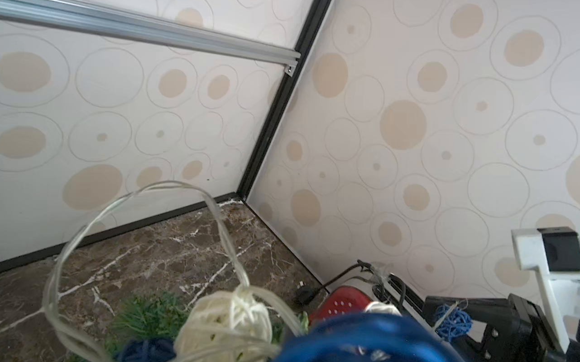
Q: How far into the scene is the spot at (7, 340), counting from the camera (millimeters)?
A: 476
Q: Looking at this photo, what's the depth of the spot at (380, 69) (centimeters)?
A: 68.2
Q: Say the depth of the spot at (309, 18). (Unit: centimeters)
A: 74.3
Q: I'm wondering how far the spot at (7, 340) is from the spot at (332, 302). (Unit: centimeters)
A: 50.9
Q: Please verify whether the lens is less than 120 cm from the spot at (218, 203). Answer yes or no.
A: Yes.
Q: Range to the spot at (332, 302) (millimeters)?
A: 599
